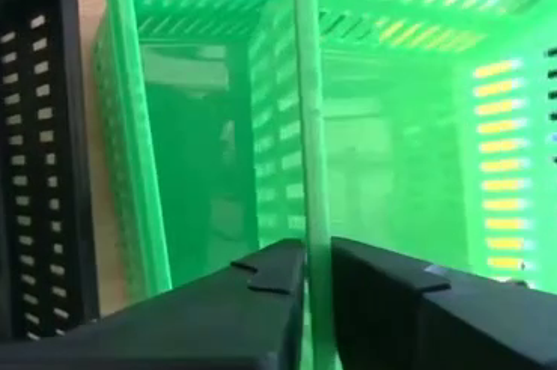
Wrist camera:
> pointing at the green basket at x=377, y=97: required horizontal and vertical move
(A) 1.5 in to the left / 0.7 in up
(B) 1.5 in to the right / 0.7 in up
(B)
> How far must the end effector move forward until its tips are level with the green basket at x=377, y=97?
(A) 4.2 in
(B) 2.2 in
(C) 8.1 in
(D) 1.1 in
(A)
